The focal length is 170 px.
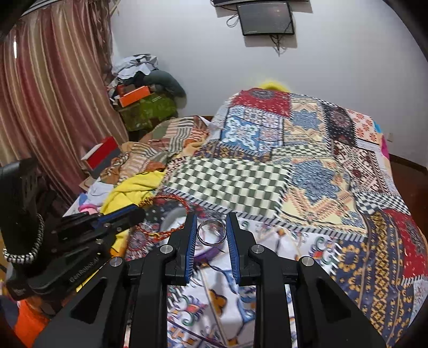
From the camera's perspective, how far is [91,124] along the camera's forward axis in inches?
52.51

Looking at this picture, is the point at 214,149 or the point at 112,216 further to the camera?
the point at 214,149

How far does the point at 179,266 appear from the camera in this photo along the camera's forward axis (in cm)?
7.0

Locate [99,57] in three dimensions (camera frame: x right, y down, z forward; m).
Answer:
(-1.268, -1.395, 1.210)

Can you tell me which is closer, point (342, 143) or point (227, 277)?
point (227, 277)

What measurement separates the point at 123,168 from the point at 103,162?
1.142 ft

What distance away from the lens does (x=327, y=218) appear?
0.211 m

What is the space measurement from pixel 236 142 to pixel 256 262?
459mm

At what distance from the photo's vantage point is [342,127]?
0.457 meters

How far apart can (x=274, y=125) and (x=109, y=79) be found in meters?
1.952

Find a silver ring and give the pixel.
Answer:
(212, 232)

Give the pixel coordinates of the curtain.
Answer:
[48,107]

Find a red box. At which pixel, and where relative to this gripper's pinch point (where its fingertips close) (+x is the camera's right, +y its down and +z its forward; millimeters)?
[103, 154], offset (-727, -194, 839)

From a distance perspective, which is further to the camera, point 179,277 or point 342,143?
point 342,143

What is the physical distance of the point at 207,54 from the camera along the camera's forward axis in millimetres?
1167

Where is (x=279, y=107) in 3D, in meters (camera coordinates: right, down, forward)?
(0.282, -0.277, 0.572)

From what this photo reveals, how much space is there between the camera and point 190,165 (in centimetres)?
37.7

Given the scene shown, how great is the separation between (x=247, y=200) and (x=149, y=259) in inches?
9.13

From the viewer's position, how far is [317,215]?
0.730 ft

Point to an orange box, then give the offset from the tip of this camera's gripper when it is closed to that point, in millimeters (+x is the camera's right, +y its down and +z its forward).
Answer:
[134, 99], offset (-657, -721, 1108)

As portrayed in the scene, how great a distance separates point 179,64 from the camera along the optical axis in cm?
132.5
